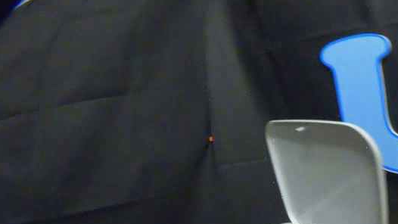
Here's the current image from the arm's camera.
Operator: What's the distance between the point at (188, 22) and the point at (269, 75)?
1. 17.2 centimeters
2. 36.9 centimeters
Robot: 2. 36.9 centimeters
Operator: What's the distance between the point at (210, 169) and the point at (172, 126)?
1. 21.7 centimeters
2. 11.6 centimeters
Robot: 1. 21.7 centimeters
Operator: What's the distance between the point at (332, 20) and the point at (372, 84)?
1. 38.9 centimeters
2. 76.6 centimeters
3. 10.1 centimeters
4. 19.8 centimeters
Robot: 4. 19.8 centimeters
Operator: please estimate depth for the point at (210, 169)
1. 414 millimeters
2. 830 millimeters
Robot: 2. 830 millimeters
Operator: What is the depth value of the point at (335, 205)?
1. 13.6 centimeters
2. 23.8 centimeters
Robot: 2. 23.8 centimeters
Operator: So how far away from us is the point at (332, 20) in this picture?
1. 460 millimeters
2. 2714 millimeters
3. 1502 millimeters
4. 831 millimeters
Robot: 1. 460 millimeters
